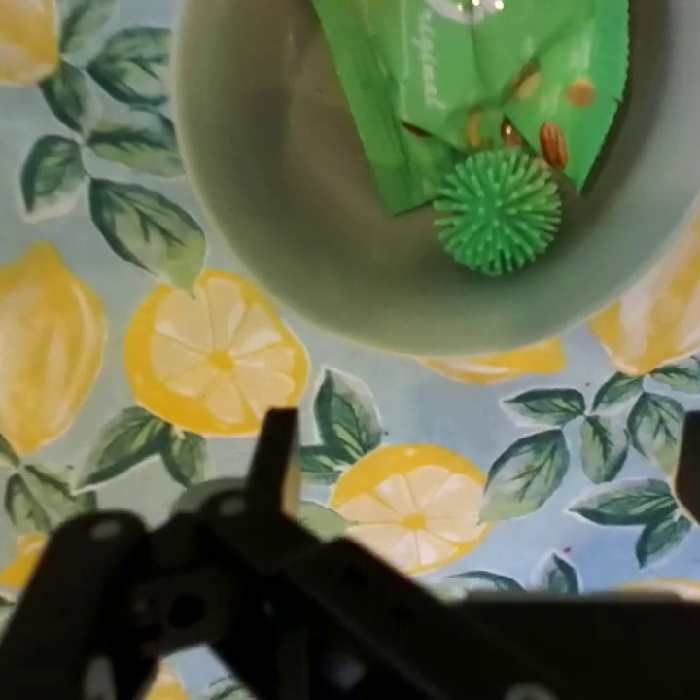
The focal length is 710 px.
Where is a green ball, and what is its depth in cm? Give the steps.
Pixel: (498, 197)
Edges: (452, 256), (543, 165)
Size in the image = √((543 - 452)² + (256 - 165)²) = 129 px
Actual size ≈ 3.8 cm
Distance = focal length · actual size / size in the image = 710 · 3.8 / 129 = 20.9 cm
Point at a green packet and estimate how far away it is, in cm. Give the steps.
Pixel: (480, 74)
Edges: (350, 106), (617, 106)
Size in the image = 617 - 350 = 267 px
Actual size ≈ 7.8 cm
Distance = focal length · actual size / size in the image = 710 · 7.8 / 267 = 20.7 cm
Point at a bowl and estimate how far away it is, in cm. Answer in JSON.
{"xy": [355, 265], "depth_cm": 23.4}
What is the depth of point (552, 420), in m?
0.30
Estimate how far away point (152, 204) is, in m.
0.25
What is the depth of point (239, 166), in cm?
20.7
